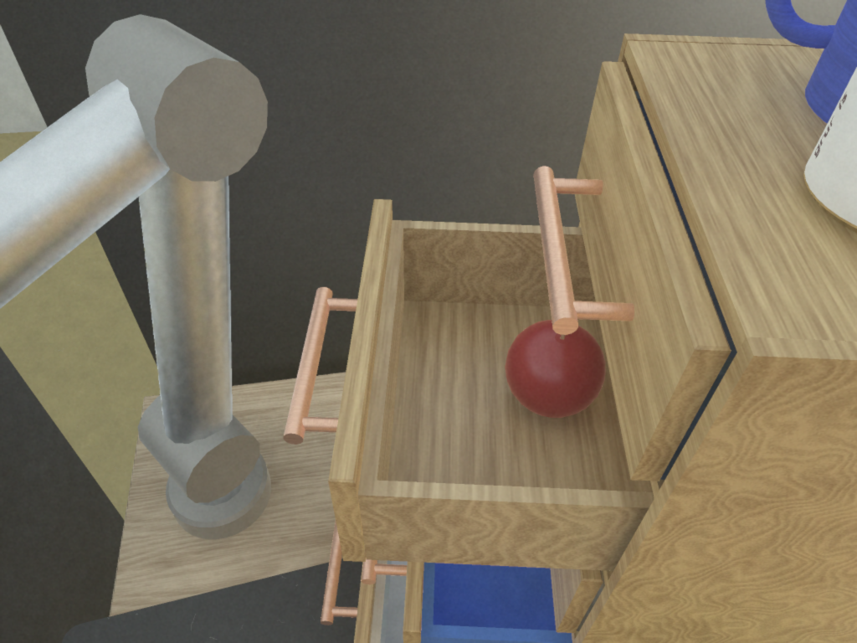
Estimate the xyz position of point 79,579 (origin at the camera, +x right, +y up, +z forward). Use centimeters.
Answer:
(-45.2, -33.4, 83.2)

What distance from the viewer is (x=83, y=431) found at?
1.610 metres

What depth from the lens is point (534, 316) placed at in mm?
472

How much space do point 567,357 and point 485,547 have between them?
11.6cm

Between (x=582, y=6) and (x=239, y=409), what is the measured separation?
1.912ft

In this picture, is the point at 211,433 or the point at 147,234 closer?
the point at 147,234

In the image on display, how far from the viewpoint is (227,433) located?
589 mm

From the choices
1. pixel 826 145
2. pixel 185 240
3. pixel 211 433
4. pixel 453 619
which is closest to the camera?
pixel 826 145

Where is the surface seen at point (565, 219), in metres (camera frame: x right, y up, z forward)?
(0.176, 0.131, 0.827)

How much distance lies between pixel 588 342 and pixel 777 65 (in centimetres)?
17.5

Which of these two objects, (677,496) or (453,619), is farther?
(453,619)

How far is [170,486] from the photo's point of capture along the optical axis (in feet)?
2.197

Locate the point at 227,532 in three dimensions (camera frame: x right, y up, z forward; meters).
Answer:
(-0.206, -0.215, 0.658)

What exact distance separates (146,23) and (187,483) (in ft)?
1.229

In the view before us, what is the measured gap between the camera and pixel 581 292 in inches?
18.41

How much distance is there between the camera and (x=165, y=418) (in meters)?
0.575

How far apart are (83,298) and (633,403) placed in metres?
2.004

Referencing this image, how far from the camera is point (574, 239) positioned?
0.432 meters

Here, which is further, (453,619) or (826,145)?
(453,619)

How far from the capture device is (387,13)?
603 millimetres

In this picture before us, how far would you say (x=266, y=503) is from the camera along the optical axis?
68.8cm

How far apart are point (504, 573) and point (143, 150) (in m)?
0.421

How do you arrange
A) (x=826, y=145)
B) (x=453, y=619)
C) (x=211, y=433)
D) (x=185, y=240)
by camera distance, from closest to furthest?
(x=826, y=145), (x=185, y=240), (x=453, y=619), (x=211, y=433)
